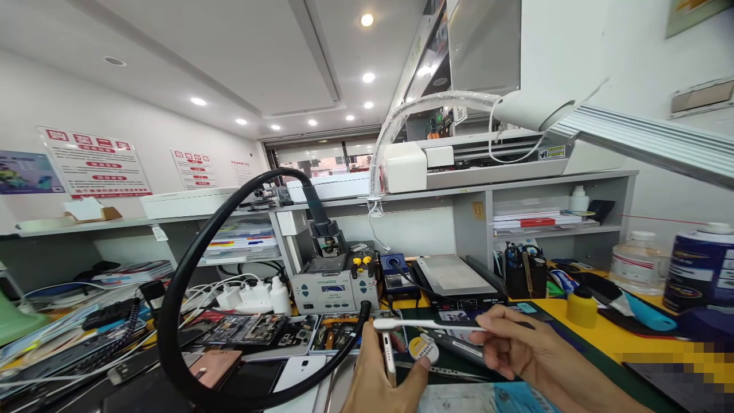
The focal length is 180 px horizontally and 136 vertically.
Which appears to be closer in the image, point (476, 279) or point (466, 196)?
point (476, 279)

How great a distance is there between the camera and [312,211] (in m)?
0.43

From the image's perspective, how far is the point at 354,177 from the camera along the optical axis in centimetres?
45.6

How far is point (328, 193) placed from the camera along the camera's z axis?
45.2 cm

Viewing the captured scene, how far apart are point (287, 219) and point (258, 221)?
104mm

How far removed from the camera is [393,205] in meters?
0.64

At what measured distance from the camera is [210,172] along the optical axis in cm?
298.6

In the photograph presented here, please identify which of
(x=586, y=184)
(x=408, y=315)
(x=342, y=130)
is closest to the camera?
(x=408, y=315)

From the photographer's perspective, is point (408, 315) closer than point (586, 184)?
Yes

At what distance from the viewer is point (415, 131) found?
79.71 inches

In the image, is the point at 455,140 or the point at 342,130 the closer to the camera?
the point at 455,140

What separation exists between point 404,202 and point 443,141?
0.890 ft

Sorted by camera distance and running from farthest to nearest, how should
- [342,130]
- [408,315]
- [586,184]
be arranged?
[342,130]
[586,184]
[408,315]

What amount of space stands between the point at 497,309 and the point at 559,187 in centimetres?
51.3

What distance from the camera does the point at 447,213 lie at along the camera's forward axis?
0.79 meters

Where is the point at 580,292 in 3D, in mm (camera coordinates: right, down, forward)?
(403, 213, 342)

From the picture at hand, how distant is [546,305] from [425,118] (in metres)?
2.02

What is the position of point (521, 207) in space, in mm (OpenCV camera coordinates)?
(398, 3, 464)

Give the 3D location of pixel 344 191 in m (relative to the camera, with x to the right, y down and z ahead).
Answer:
(-0.049, -0.050, 0.457)

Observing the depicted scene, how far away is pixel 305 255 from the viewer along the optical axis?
59.9cm

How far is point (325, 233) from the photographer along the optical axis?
0.45 m

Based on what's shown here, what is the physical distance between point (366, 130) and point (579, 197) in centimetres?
425.5

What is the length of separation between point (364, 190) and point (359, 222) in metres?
0.28
